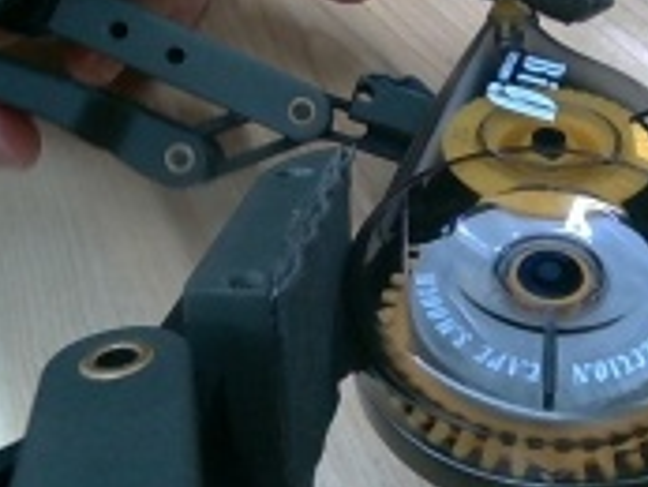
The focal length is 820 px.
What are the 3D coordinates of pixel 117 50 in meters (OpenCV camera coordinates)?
(-0.034, -0.033, 0.142)

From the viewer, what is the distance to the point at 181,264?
7.65 inches

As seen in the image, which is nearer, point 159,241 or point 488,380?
point 488,380

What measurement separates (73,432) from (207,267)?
18mm

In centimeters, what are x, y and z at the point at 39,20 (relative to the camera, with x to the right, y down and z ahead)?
(-4.7, -3.8, 14.4)

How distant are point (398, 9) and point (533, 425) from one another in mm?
146

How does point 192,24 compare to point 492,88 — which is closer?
point 492,88

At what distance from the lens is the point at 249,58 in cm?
14.2

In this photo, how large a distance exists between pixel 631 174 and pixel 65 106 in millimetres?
98

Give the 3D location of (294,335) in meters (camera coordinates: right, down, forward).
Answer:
(-0.002, 0.008, 0.074)

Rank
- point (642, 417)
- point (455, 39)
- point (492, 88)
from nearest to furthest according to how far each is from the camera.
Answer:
point (642, 417), point (492, 88), point (455, 39)

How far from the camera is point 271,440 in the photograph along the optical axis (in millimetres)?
74

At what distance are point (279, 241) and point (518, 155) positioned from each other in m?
0.03

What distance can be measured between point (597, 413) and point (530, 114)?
1.44 inches

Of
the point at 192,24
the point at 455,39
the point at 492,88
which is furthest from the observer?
the point at 192,24

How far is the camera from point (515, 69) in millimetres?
101

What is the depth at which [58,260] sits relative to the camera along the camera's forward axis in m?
0.21

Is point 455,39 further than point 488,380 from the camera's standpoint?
Yes

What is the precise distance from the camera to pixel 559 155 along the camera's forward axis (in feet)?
0.29

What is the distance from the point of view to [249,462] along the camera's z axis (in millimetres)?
75

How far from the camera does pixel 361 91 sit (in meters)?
0.15

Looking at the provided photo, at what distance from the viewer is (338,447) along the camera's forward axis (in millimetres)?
153
